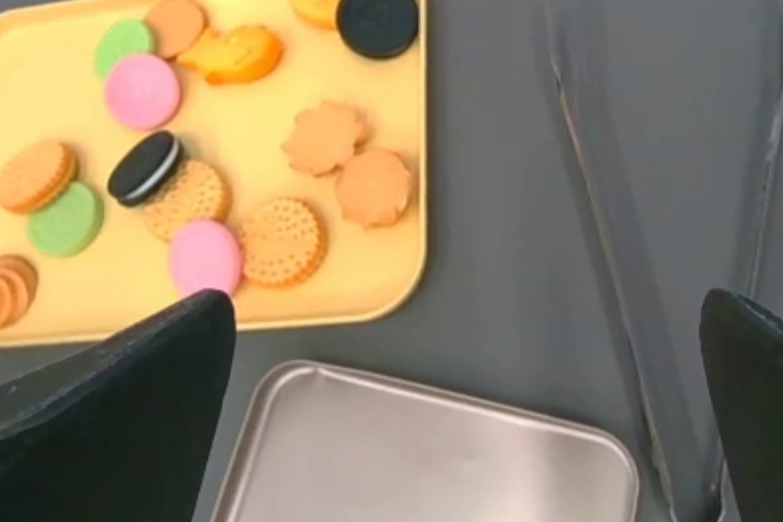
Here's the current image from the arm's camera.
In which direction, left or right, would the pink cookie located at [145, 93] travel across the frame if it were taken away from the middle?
Left
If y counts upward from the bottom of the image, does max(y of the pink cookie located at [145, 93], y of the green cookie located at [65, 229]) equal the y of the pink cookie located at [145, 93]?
Yes
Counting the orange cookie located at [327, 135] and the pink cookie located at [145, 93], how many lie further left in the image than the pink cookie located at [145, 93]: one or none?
None
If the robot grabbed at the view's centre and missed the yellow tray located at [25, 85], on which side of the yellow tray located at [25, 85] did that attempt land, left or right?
Right
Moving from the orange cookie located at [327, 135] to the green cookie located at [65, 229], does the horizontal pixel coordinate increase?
No
